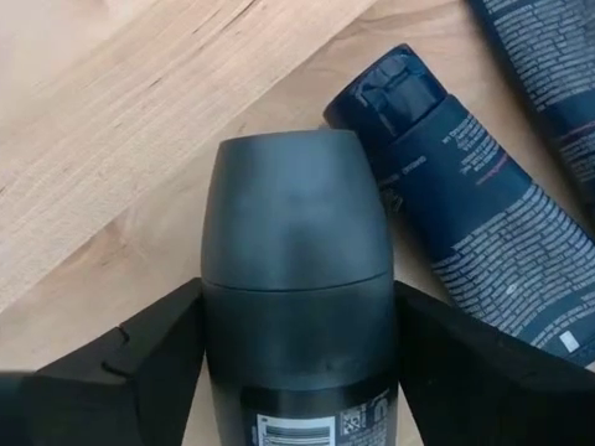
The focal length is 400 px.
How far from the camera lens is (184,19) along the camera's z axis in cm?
11.7

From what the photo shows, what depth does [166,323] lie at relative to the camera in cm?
7.3

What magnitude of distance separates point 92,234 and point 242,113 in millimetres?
55

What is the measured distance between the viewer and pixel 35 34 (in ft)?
0.362

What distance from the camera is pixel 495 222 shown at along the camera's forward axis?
10.0cm

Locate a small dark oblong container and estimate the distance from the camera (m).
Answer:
(296,279), 0.078 m

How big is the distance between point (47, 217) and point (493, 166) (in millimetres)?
118

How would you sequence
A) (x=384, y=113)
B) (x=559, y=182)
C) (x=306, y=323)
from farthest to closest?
(x=559, y=182)
(x=384, y=113)
(x=306, y=323)

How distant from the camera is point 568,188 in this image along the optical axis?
12.2 cm

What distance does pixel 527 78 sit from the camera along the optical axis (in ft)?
0.386

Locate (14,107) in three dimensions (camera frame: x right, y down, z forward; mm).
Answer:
(-82, -33, 108)

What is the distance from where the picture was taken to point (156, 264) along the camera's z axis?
108 mm

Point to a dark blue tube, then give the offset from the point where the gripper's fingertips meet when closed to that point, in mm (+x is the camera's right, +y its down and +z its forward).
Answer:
(492, 236), offset (45, -15, -10)

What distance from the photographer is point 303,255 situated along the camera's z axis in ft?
0.258

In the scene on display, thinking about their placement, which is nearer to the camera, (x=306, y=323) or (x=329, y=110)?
(x=306, y=323)

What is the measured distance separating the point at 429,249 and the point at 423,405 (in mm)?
37

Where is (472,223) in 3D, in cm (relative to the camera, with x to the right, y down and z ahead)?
(4.2, 0.0, 9.9)

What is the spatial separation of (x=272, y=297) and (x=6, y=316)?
8.2cm

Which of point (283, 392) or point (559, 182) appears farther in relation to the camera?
point (559, 182)
